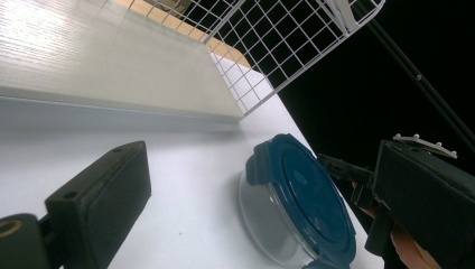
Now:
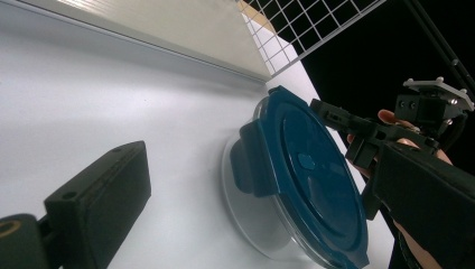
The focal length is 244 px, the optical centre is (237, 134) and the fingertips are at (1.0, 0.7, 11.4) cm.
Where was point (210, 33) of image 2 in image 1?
[176, 83]
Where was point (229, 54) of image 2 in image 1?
[197, 102]
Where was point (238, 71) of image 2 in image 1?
[208, 116]
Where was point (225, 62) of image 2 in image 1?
[194, 111]
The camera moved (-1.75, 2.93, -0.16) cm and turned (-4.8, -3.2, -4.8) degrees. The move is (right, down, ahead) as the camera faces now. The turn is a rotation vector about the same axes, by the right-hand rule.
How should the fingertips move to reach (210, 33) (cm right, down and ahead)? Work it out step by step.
In image 1: (176, 83)
Lens distortion: small
With the camera's turn undone = (176, 83) rotated by (4.8, 3.2, 4.8) degrees = (194, 58)
Disparity in y = 58 − 33 = 25 px
Pixels from centre = 58 − 134 = -76 px
Depth = (focal length × move down − pixels from centre × move ahead) ÷ disparity = (244 × 2.93 − (-76) × (-0.16)) ÷ 25 = (714.92 − 12.16) ÷ 25 = 702.76 ÷ 25 = 28.1 cm
Right of the camera ≈ -3.2 cm
Down from the camera ≈ -11.8 cm
Offset = (right, down, depth) − fingertips = (-3.2, -11.8, 28.1) − (1.0, 0.7, 11.4) = (-4.2, -12.5, 16.7) cm
Between the fingers? no
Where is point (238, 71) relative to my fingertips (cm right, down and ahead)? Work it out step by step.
In image 1: (208, 116)
Lens distortion: small
With the camera's turn undone = (208, 116) rotated by (4.8, 3.2, 4.8) degrees = (224, 94)
Disparity in y = 94 − 71 = 23 px
Pixels from centre = 94 − 134 = -40 px
Depth = (focal length × move down − pixels from centre × move ahead) ÷ disparity = (244 × 2.93 − (-40) × (-0.16)) ÷ 23 = (714.92 − 6.4) ÷ 23 = 708.52 ÷ 23 = 30.8 cm
Right of the camera = (x − centre x) × depth ÷ focal length = (238 − 237) × 30.8 ÷ 244 = 0.1 cm
Down from the camera = (y − centre y) × depth ÷ focal length = (71 − 134) × 30.8 ÷ 244 = -8.0 cm
Offset = (right, down, depth) − fingertips = (0.1, -8.0, 30.8) − (1.0, 0.7, 11.4) = (-0.9, -8.7, 19.4) cm
Between the fingers? no
